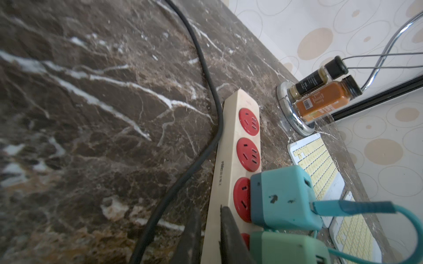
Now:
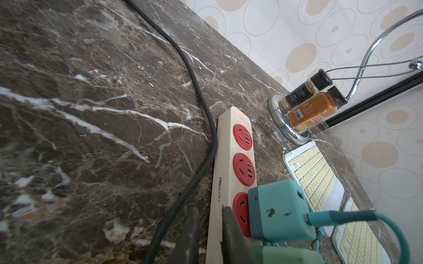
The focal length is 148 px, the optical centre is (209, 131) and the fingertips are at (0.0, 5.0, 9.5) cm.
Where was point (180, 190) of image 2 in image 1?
[182, 172]
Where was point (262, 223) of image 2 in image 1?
[263, 209]
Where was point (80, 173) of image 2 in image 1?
[76, 146]
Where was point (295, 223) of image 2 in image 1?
[299, 210]
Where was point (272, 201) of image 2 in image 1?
[276, 187]
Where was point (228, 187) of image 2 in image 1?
[230, 172]
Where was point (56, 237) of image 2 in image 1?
[50, 210]
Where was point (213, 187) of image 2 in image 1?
[215, 170]
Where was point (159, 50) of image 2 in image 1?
[164, 21]
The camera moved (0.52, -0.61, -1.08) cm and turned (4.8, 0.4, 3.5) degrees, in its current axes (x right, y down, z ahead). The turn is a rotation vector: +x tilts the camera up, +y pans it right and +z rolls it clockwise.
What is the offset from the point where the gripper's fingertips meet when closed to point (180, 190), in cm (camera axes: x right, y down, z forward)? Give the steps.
In image 1: (182, 172)
Lens distortion: small
Without the rotation = (182, 172) rotated by (-4.8, -0.4, -3.5) degrees = (183, 187)
Parallax in x = 183 − 180 = 3 px, too small to triangulate
Depth ≈ 14.9 cm
Right of the camera ≈ -2.9 cm
Down from the camera ≈ 5.6 cm
Offset = (right, down, depth) − fingertips = (-2.9, 5.6, 14.9) − (0.0, 5.0, 9.5) = (-2.9, 0.6, 5.4) cm
Between the fingers? no
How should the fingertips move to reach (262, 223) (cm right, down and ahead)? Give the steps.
In image 1: (263, 209)
Lens distortion: small
Without the rotation = (263, 209) rotated by (-4.8, -0.4, -3.5) degrees = (270, 222)
Parallax in x = 270 − 262 = 8 px, too small to triangulate
Depth ≈ 12.4 cm
Right of the camera ≈ 4.4 cm
Down from the camera ≈ 7.2 cm
Offset = (right, down, depth) − fingertips = (4.4, 7.2, 12.4) − (0.0, 5.0, 9.5) = (4.4, 2.2, 2.9) cm
Between the fingers? no
